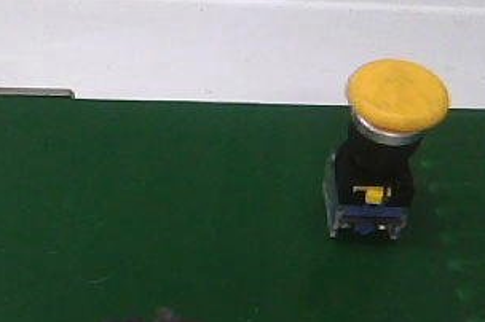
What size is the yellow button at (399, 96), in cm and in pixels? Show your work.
Physical span ≈ 3.8 cm
Edge pixels: (348, 96), (447, 96)
Apparent span = 447 - 348 = 99 px
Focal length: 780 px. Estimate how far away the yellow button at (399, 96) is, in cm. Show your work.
Depth = focal length · physical span / apparent span = 780 · 3.8 / 99 = 29.9 cm
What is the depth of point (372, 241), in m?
0.343
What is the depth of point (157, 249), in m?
0.341
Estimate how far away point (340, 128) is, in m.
0.391
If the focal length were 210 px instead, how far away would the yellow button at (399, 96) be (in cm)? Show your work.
Depth = focal length · physical span / apparent span = 210 · 3.8 / 99 = 8.1 cm
